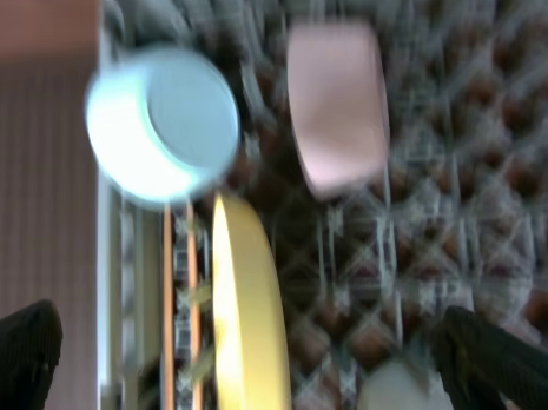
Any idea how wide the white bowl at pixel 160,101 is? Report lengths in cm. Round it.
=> 11 cm.
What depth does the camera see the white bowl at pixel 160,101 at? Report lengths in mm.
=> 255 mm.
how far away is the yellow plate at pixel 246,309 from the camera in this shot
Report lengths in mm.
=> 160 mm.
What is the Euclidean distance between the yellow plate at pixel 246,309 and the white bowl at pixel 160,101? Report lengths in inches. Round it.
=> 6 in.
